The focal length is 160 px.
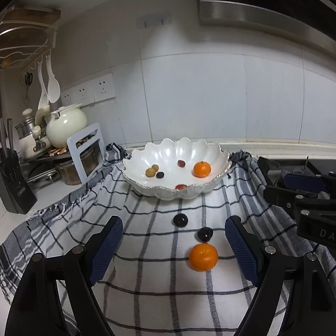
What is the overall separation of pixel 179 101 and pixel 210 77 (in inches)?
4.99

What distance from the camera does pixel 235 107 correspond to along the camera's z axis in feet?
1.525

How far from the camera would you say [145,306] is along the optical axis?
0.158m

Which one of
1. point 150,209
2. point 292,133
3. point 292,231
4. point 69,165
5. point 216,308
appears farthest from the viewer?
point 292,133

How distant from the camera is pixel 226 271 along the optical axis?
193 mm

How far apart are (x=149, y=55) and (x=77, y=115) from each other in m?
0.298

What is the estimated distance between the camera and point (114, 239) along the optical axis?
0.095m

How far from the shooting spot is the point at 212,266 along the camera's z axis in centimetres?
19.1

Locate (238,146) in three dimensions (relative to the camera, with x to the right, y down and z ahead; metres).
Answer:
(0.247, -0.077, 0.516)

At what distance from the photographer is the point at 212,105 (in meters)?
0.476

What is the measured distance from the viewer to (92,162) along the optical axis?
0.515 meters

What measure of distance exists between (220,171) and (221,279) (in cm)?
26.2

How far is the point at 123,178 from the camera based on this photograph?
1.567ft

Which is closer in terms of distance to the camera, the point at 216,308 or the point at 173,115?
the point at 216,308

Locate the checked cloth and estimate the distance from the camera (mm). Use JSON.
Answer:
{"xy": [149, 271], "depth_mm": 212}

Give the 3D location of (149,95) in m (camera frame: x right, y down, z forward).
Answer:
(-0.061, -0.239, 0.484)

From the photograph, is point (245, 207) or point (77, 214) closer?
point (245, 207)

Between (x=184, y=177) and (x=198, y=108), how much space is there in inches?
9.10
